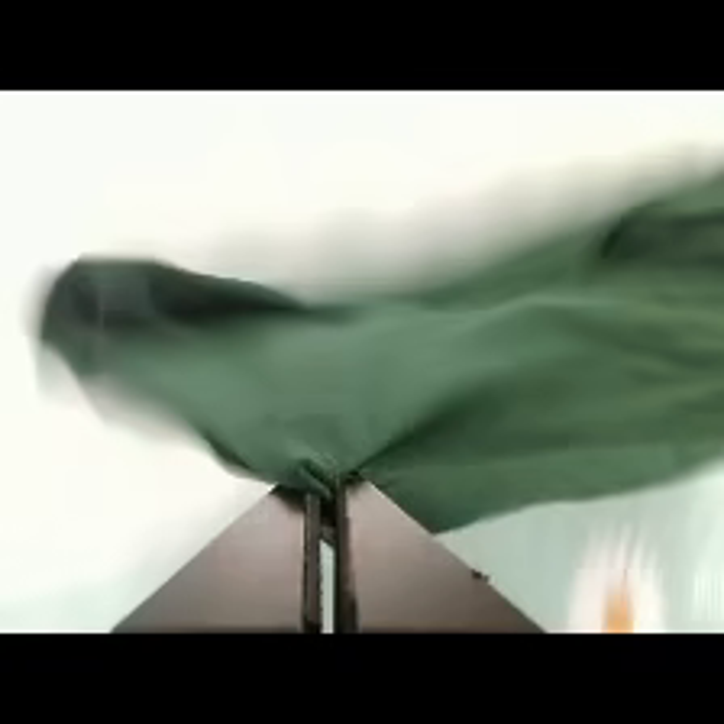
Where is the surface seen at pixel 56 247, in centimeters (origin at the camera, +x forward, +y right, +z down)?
(42.2, -15.2, -6.9)

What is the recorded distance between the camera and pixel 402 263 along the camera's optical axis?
540 mm

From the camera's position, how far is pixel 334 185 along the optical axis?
1.666 feet

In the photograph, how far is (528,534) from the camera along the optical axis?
0.589 metres

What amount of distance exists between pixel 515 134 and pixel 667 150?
180mm

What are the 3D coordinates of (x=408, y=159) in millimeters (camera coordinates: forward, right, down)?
(536, 50, -148)

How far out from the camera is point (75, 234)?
0.427 metres

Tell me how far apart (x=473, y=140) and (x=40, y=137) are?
300mm

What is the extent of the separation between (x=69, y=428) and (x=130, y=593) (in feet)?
0.330

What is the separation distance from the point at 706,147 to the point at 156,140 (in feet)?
1.680

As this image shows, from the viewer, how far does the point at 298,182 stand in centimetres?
49.5

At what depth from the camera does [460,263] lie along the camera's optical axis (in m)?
0.567

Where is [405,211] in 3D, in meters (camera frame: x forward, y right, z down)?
(0.538, 0.047, -0.113)

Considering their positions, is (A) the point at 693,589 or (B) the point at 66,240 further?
(A) the point at 693,589

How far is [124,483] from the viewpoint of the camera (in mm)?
446

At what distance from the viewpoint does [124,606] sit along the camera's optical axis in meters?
0.440

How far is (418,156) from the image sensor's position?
21.25 inches

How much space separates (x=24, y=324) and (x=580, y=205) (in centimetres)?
43.0

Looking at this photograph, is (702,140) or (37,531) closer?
(37,531)

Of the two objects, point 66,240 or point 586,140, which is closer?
point 66,240

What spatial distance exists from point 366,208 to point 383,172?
0.028m
